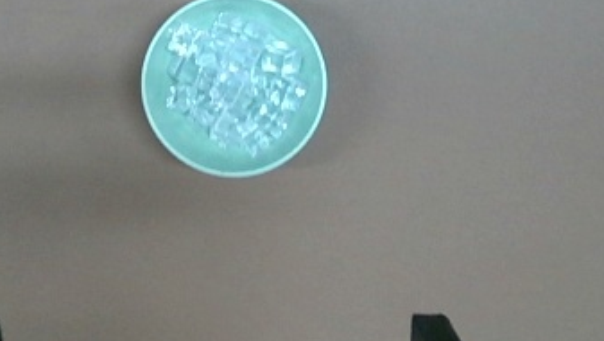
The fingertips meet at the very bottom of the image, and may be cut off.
**Question:** Give the lateral move that would center the gripper on the green bowl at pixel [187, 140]. In cm, please. Number only. Count right as positive.
**Answer:** -3.6

**Question:** Tell me the along-axis distance from the gripper's tips to the green bowl. In cm, please. Number only.
**Answer:** 36.5

